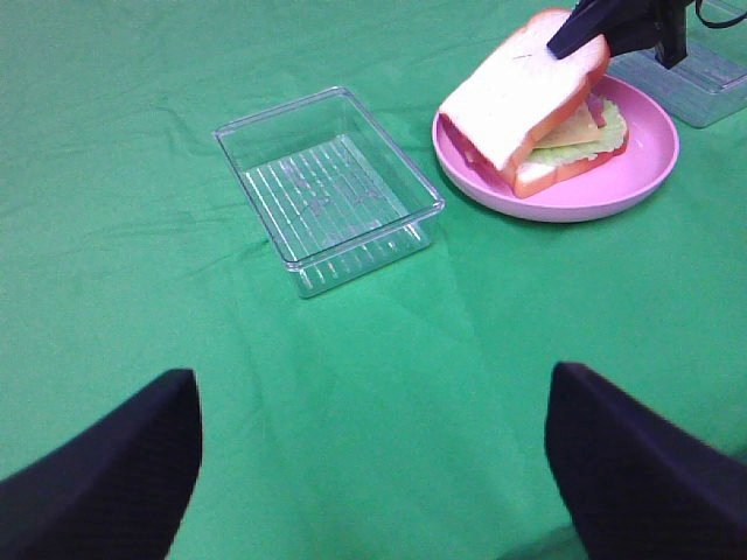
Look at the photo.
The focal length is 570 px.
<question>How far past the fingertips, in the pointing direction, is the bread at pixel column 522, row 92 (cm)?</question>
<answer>39.6cm</answer>
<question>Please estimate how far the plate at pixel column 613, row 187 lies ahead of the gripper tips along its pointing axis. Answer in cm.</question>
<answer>38.3cm</answer>
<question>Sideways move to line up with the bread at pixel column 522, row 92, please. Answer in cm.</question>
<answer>right 13.2cm</answer>
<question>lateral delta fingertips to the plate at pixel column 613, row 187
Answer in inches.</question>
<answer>right 8.4in</answer>
